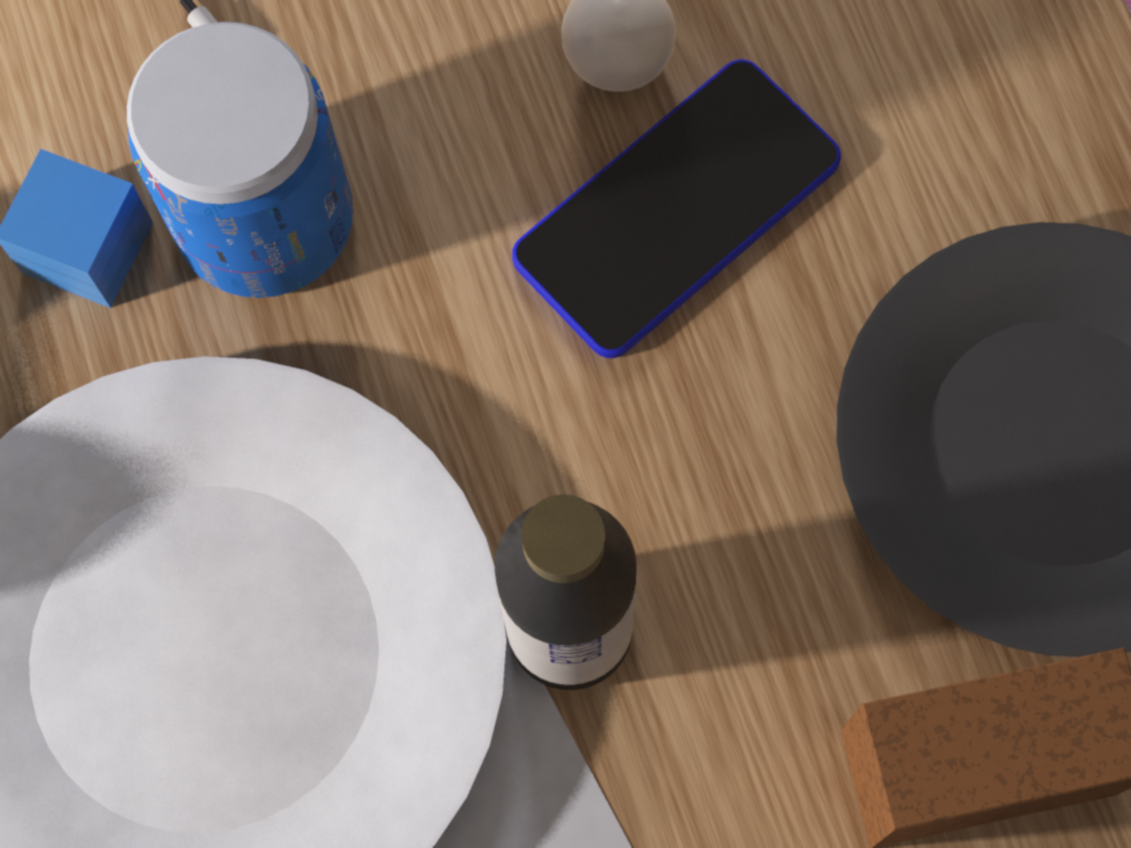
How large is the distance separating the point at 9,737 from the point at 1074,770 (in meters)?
0.446

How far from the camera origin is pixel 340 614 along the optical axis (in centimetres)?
92.6

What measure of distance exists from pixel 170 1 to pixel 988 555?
1.530 ft

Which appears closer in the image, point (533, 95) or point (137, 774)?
point (137, 774)

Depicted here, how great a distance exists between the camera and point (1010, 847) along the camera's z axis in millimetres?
897

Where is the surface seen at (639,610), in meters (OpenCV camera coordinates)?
(0.032, 0.082, 0.929)

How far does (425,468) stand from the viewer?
93.0 cm

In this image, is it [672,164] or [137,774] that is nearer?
[137,774]

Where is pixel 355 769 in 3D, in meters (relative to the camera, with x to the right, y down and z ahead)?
(-0.090, 0.148, 0.904)

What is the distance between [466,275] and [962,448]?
239mm

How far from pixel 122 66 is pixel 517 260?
216mm

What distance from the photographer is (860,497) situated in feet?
3.035

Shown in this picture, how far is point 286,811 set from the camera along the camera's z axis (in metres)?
0.902

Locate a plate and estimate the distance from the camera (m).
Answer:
(237, 618), 0.927 m

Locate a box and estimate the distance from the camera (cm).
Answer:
(991, 747), 83.4 cm

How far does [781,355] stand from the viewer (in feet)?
3.156

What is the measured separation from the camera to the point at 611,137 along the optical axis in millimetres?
994

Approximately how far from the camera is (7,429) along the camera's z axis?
0.958 metres

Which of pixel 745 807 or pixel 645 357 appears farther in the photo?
pixel 645 357
